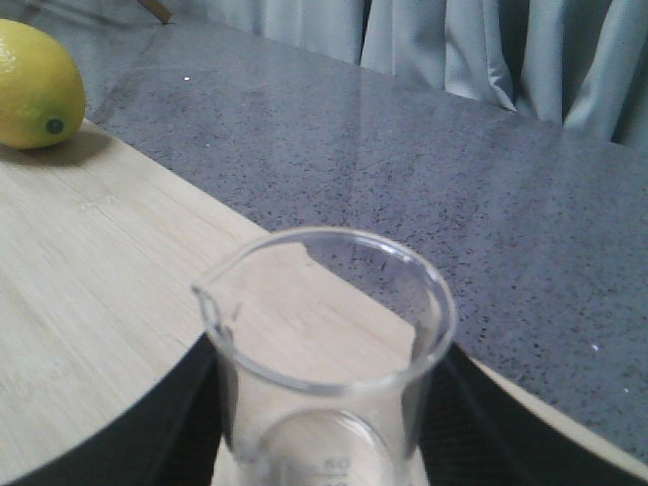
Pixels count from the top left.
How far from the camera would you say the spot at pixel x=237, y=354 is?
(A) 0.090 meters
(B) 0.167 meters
(A)
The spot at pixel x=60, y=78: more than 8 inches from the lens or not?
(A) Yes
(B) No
(A)
